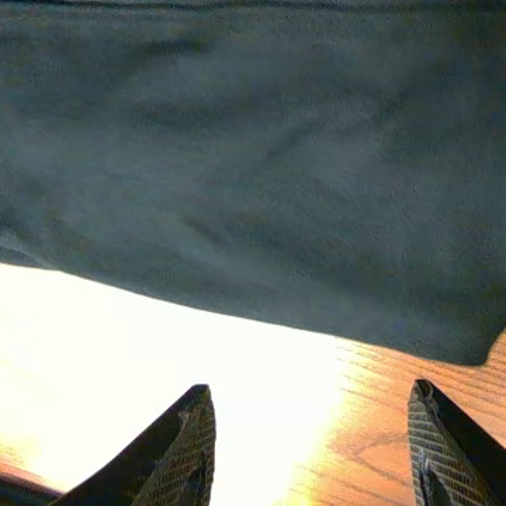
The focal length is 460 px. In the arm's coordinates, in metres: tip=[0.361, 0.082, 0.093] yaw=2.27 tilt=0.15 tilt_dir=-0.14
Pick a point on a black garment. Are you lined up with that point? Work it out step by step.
Black garment: at (316, 166)
Spot straight below the gripper: (338, 207)
Error right in the picture ≈ -0.009 m
Error up in the picture ≈ 0.017 m
Picture right, in the arm's axes = (cos(yaw), sin(yaw)) = (cos(2.27), sin(2.27)) = (-0.644, 0.765)
Picture up, in the arm's axes = (-sin(yaw), cos(yaw)) = (-0.765, -0.644)
Move = error right · picture right + error up · picture up = -0.009 · (-0.644, 0.765) + 0.017 · (-0.765, -0.644) = (-0.007, -0.018) m
Target = tip + move = (0.361, 0.082) + (-0.007, -0.018) = (0.354, 0.064) m
Length of the move = √((-0.007)² + (-0.018)²) = 0.019 m
Lined up (within 0.02 m)? 0.019 < 0.02, so yes
